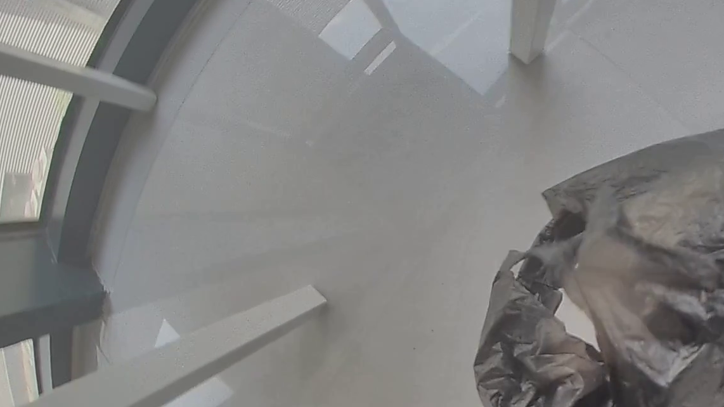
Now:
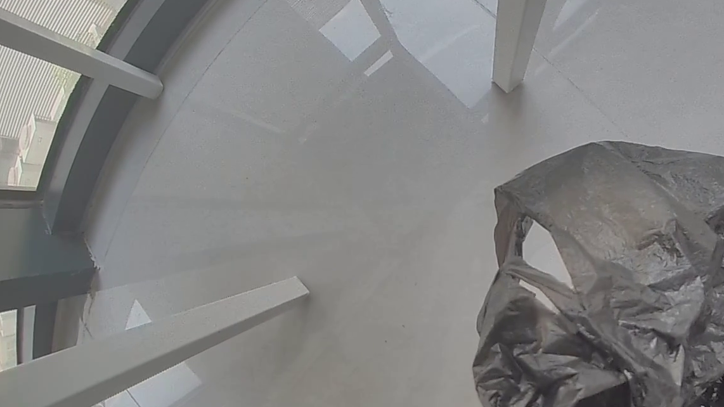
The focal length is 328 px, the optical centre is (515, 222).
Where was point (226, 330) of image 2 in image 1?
[236, 353]
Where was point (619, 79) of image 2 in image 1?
[644, 45]
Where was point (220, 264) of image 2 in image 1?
[232, 277]
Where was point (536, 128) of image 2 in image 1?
[561, 99]
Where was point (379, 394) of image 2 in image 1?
[410, 403]
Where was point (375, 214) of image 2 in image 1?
[391, 211]
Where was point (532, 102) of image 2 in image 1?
[553, 75]
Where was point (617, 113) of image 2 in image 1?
[646, 81]
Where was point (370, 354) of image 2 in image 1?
[397, 361]
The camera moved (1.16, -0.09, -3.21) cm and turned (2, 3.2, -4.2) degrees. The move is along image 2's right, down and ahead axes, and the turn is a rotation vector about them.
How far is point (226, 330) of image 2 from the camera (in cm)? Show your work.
Match in image 1: (236, 353)
Lens distortion: too large to triangulate
Depth ≈ 19.0 cm
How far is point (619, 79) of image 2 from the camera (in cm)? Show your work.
Match in image 1: (644, 45)
Lens distortion: too large to triangulate
Depth ≈ 36.6 cm
